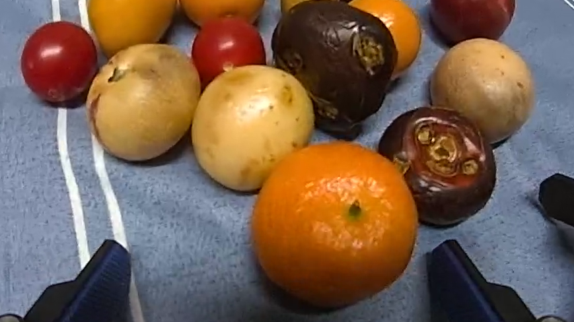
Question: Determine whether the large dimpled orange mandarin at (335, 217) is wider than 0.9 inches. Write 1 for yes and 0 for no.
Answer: 1

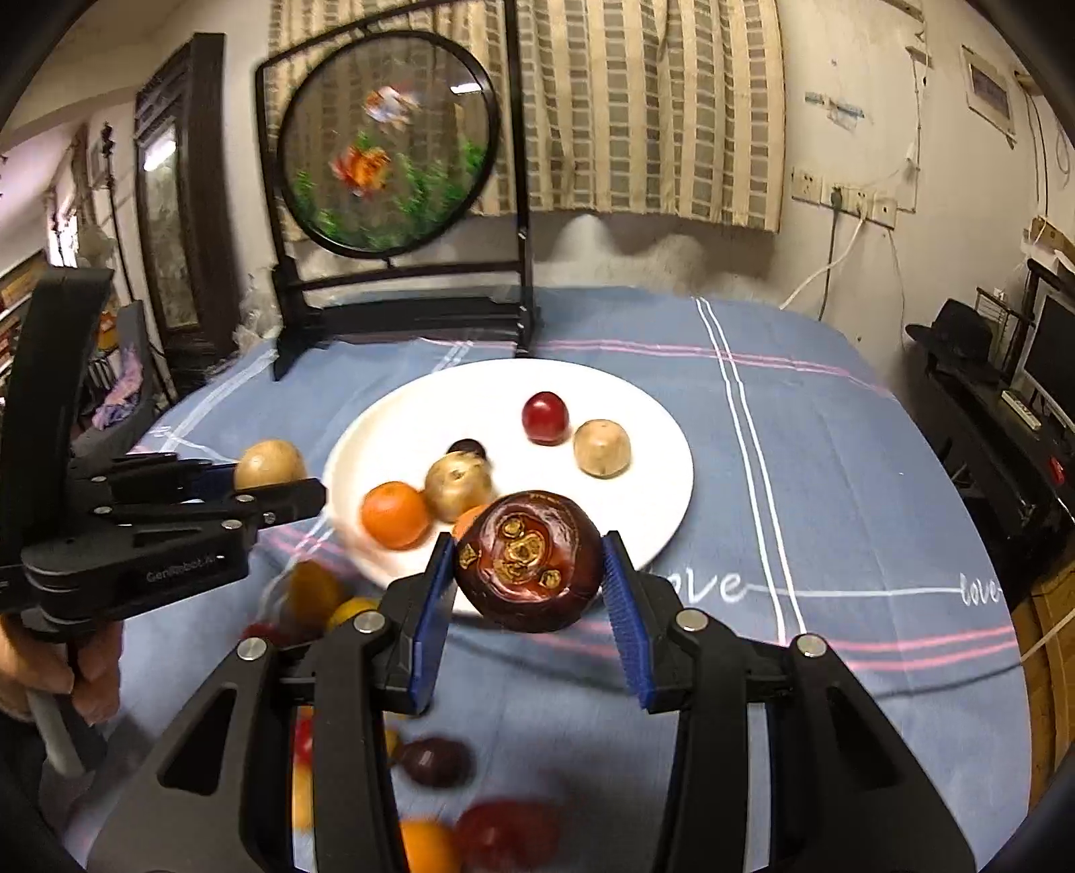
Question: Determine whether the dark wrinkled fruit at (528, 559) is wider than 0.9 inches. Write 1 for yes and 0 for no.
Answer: 1

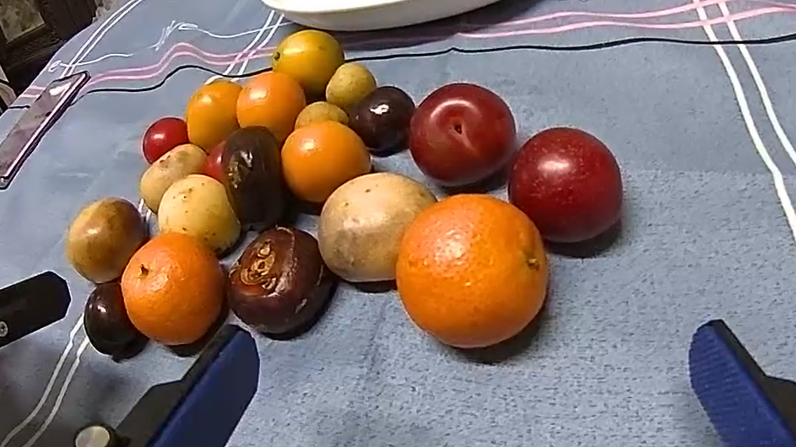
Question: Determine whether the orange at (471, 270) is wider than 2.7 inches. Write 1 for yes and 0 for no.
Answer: 0

